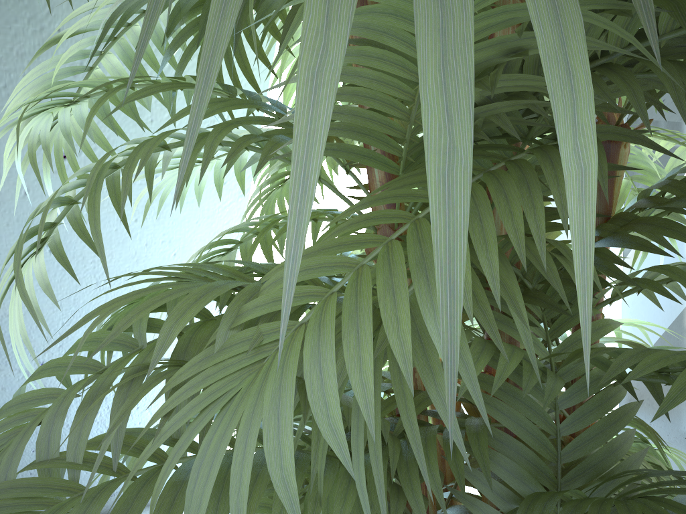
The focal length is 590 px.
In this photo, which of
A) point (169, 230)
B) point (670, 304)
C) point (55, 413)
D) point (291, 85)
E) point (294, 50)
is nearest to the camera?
point (55, 413)

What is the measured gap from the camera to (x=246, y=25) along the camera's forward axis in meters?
0.65

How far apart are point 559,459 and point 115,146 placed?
3.61 feet

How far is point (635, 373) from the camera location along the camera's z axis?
10.7 inches

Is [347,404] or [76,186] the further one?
[76,186]

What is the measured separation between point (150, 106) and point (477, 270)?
375 mm

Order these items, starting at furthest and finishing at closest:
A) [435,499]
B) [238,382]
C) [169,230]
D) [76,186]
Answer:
[169,230] > [435,499] > [76,186] > [238,382]

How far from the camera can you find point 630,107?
0.48m

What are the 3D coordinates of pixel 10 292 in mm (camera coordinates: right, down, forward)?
(-781, 83, 1395)

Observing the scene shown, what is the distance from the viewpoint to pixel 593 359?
1.39ft

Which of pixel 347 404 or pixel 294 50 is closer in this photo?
pixel 347 404

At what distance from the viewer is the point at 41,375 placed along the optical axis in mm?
400

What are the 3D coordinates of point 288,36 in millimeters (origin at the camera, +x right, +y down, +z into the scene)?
(-18, -74, 198)

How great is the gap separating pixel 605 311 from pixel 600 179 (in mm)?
1645

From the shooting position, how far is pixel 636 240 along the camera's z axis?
1.37 ft

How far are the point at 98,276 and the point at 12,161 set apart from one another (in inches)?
33.7

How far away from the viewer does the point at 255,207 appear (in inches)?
28.6

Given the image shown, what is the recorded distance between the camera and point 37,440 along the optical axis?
36 cm

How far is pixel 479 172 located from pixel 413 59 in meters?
0.10

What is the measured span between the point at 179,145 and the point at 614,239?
1.09 feet

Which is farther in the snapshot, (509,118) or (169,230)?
(169,230)

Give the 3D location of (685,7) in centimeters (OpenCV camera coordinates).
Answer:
(15, -11, 26)

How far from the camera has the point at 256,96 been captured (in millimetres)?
528
